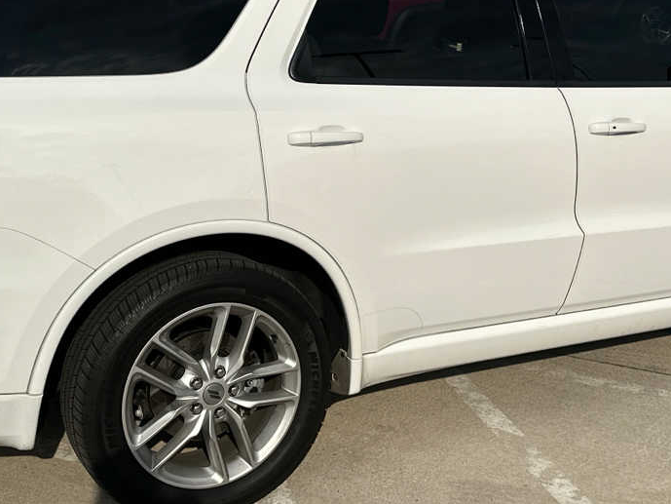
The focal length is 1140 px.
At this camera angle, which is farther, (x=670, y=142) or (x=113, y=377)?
(x=670, y=142)

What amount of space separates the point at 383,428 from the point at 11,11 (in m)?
2.02

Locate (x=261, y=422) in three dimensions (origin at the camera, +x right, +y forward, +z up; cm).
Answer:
(-23, 361, -53)

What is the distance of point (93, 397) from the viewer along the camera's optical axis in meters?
3.15

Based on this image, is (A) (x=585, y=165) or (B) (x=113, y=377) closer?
(B) (x=113, y=377)

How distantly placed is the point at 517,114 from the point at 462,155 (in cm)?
27

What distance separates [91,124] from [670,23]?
7.30ft

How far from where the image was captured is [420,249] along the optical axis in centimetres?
358

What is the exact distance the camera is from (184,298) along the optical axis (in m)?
3.19

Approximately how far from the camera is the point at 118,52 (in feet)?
10.3

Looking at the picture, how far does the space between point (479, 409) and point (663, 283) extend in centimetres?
83

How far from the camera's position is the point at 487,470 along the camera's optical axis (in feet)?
12.6

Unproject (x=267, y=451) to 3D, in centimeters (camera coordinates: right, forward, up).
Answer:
(-21, 354, -61)

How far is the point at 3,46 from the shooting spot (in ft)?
9.84

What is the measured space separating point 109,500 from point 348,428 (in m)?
0.94

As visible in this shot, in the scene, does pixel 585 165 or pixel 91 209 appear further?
pixel 585 165

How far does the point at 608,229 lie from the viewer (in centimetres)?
395

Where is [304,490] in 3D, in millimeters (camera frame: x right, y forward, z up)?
(-99, 3716, -764)

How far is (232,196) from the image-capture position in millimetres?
3201

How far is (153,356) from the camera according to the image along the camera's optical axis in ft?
10.9

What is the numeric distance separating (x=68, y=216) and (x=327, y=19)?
1.01 m
